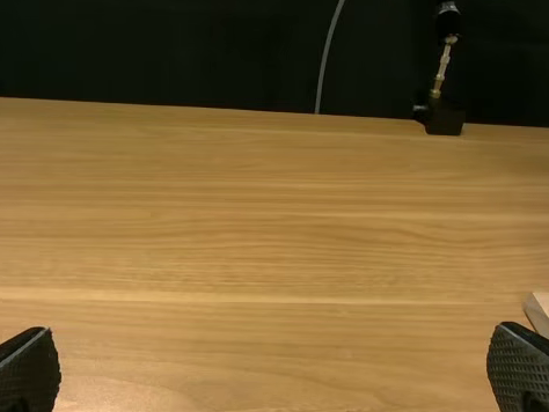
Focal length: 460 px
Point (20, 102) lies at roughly 0.562 metres from the camera.
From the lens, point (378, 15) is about 0.653 metres away.
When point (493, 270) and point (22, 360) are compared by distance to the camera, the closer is point (22, 360).
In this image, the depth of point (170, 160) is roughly 0.469 metres.
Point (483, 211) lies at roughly 0.437 metres from the camera.
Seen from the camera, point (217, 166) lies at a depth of 0.466 metres.
